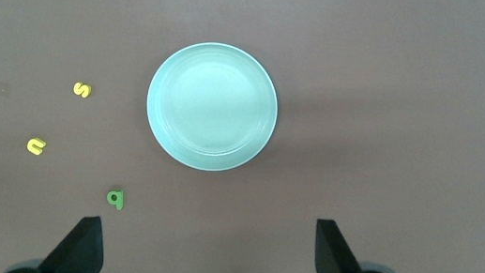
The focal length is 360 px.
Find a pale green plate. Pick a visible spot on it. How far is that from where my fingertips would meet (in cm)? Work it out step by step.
Where the fingertips would meet: pixel (212, 228), depth ≈ 16.4 cm
Pale green plate: pixel (213, 105), depth ≈ 57.2 cm
Ahead = object depth − fingertip depth = 57.2 − 16.4 = 40.8 cm
Right of the fingertips ≈ -2.6 cm
Down from the fingertips ≈ -4.5 cm
Distance = √(ahead² + right² + down²) = √(40.8² + (-2.6)² + (-4.5)²) = 41.1 cm
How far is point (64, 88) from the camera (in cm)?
58.4
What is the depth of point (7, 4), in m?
0.56
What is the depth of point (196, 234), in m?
0.61
